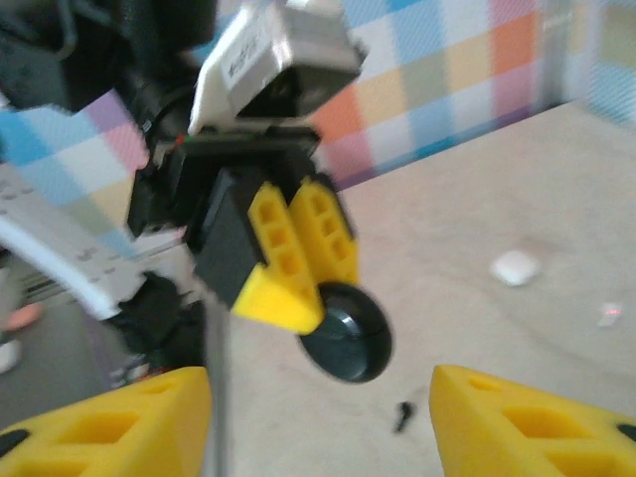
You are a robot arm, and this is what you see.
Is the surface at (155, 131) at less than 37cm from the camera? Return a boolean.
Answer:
True
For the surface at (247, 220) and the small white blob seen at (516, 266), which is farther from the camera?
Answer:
The small white blob seen at (516, 266).
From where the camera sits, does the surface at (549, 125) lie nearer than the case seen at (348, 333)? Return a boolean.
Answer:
False
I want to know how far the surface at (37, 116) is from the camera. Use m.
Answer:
0.620m.
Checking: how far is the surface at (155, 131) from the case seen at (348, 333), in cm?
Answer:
13.6cm.
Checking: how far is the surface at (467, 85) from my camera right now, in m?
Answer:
0.741m.
